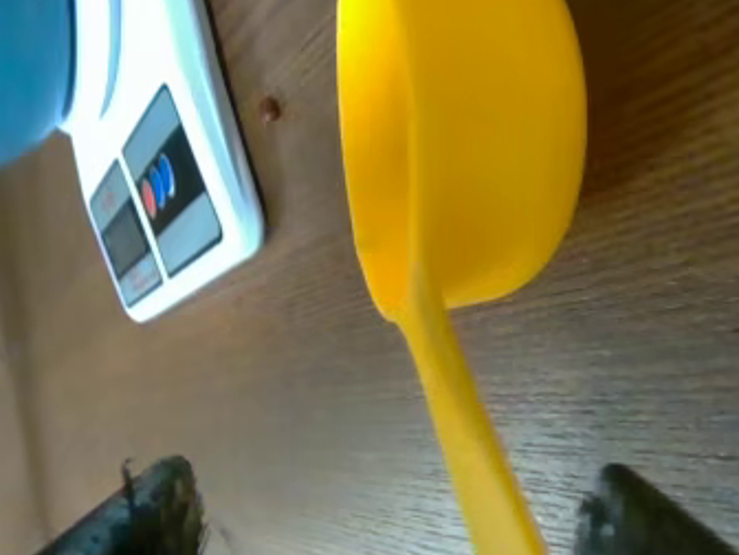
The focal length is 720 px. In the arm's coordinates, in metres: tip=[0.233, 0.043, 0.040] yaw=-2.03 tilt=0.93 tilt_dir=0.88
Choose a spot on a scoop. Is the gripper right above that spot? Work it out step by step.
Scoop: pixel (462, 100)
Where the gripper would land: (645, 387)
Gap right in the image ≈ -0.006 m
Gap up in the image ≈ 0.051 m
Image right, in the arm's axes = (cos(yaw), sin(yaw)) = (cos(-2.03), sin(-2.03)) = (-0.443, -0.896)
Image up, in the arm's axes = (-sin(yaw), cos(yaw)) = (0.896, -0.443)
Move = gap right · image right + gap up · image up = -0.006 · (-0.443, -0.896) + 0.051 · (0.896, -0.443) = (0.048, -0.017) m
Target = tip + move = (0.233, 0.043) + (0.048, -0.017) = (0.281, 0.026) m
Distance to move = √(0.048² + (-0.017)²) = 0.051 m
Lined up (within 0.02 m)? 0.051 ≥ 0.02, so no
